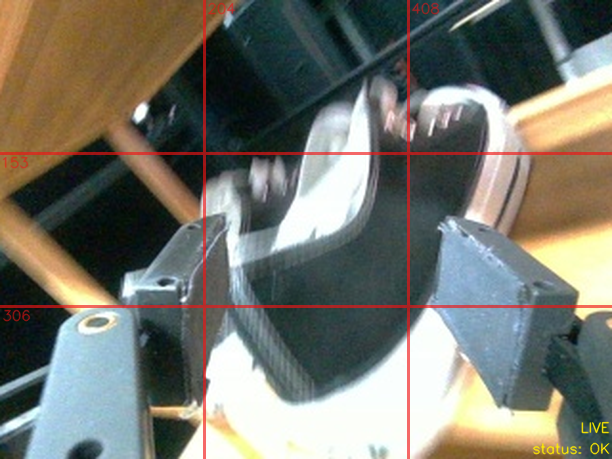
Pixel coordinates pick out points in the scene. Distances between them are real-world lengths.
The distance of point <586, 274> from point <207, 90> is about 167 cm.
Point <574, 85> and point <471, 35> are 136 cm apart.
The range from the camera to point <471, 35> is 143 cm.
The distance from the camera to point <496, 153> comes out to 20 cm.
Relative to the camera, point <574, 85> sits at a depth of 26 cm.
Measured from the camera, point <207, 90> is 164 cm away.
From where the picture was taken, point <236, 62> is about 159 cm away.
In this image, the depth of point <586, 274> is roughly 15 cm.
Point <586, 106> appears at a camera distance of 24 cm.
